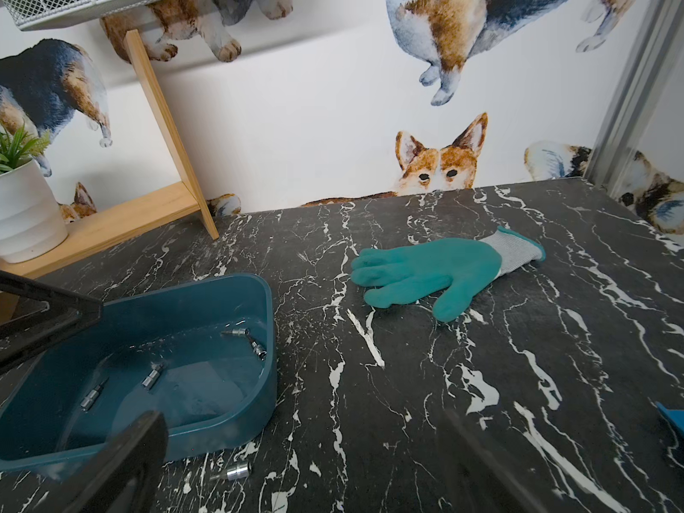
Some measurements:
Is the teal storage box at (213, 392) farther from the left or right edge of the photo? right
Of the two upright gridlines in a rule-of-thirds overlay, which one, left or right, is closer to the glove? right
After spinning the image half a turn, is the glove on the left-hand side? yes
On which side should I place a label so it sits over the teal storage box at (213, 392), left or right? left
